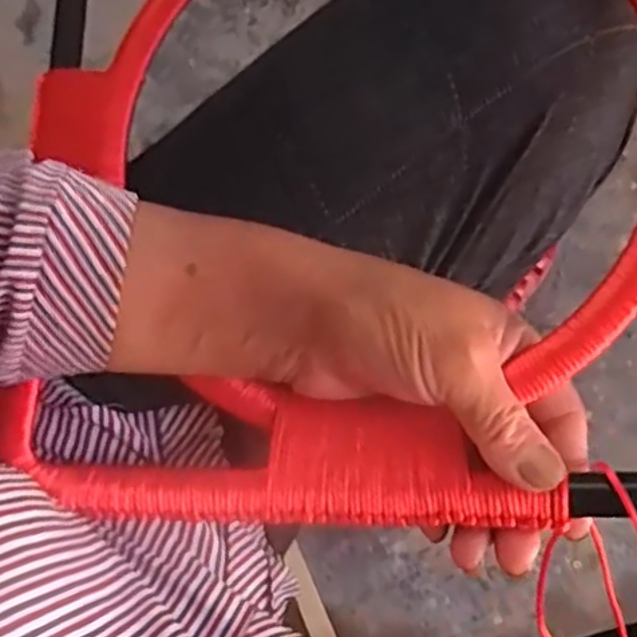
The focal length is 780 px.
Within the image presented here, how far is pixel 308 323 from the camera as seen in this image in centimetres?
29.8

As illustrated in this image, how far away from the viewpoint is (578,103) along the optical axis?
0.34 meters

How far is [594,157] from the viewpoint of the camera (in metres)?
0.36

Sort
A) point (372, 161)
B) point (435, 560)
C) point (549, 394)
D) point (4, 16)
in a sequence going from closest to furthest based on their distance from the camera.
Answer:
point (549, 394)
point (372, 161)
point (435, 560)
point (4, 16)

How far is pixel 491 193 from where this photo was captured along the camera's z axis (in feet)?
1.15

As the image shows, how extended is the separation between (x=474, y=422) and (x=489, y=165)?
0.12 m

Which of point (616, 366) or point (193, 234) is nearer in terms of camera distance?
point (193, 234)

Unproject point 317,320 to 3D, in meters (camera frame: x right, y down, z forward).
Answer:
(0.001, 0.001, 0.296)

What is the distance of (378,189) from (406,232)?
0.02m

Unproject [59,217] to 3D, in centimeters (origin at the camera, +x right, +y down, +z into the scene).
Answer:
(-9.5, -3.7, 30.4)

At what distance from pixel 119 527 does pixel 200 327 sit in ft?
0.30

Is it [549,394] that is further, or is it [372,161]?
[372,161]

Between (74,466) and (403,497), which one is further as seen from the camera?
(74,466)

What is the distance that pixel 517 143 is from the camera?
1.113 ft

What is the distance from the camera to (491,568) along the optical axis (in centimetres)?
69.0

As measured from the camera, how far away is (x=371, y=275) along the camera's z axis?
29.2 cm

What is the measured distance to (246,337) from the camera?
0.31 m

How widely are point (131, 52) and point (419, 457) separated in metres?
0.24

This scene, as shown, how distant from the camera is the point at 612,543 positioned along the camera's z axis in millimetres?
682

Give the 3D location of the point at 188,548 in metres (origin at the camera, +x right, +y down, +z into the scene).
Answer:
(-0.053, 0.096, 0.329)

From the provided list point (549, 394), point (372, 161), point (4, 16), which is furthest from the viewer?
point (4, 16)

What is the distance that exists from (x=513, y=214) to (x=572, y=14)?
8.9 cm

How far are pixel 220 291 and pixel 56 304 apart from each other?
0.06 meters
